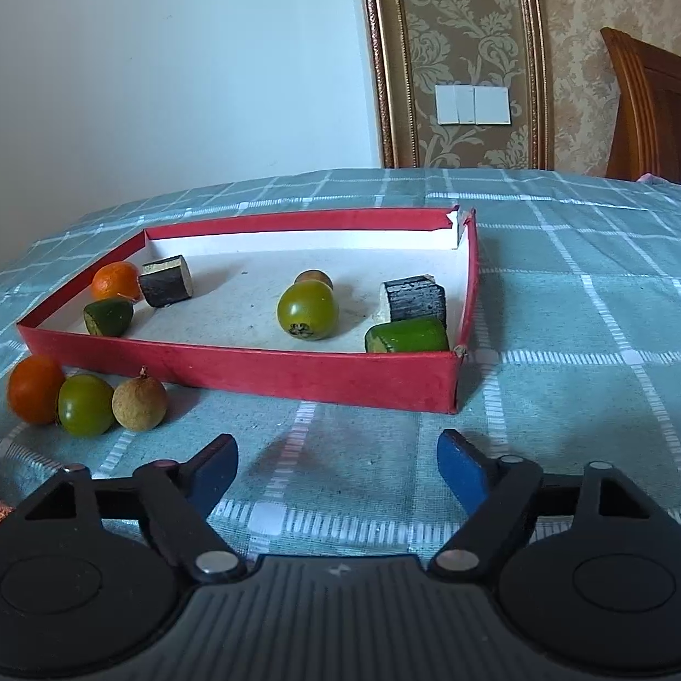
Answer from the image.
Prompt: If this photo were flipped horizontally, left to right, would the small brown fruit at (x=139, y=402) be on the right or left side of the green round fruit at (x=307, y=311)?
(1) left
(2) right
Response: 2

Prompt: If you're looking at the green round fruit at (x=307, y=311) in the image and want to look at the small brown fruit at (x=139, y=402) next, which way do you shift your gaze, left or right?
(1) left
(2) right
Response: 1

